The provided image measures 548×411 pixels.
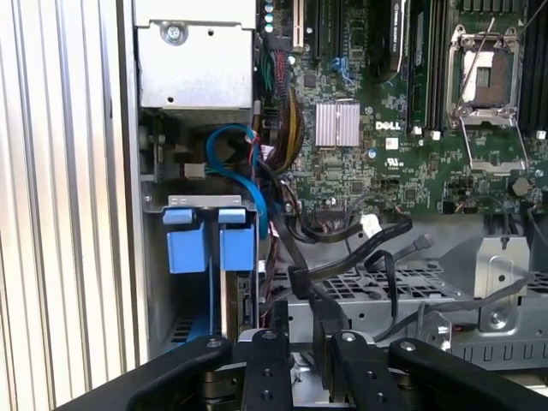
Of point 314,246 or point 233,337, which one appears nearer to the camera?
point 233,337

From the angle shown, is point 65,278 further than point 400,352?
Yes

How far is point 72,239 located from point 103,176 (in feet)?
0.25

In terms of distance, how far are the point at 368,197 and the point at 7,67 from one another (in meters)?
0.38

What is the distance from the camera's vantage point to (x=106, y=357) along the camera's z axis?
0.38 metres

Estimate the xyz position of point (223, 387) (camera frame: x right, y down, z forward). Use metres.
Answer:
(-0.016, 0.056, 0.105)

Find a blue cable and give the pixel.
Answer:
(241,180)

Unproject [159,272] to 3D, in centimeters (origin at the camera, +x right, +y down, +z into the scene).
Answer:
(-8.2, 4.5, 24.0)

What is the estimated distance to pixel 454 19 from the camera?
1.098 ft

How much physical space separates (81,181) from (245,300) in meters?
0.24

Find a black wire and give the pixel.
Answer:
(300, 281)

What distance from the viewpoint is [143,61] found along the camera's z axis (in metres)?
0.18

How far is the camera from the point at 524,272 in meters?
0.29

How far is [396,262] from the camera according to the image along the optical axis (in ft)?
1.21

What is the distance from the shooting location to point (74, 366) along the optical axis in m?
0.38

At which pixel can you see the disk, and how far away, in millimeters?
[237,249], 211 millimeters

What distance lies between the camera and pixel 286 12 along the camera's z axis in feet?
1.04

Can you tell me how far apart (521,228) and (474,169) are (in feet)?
0.35

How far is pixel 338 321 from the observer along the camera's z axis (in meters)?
0.14

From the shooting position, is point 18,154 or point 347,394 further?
point 18,154
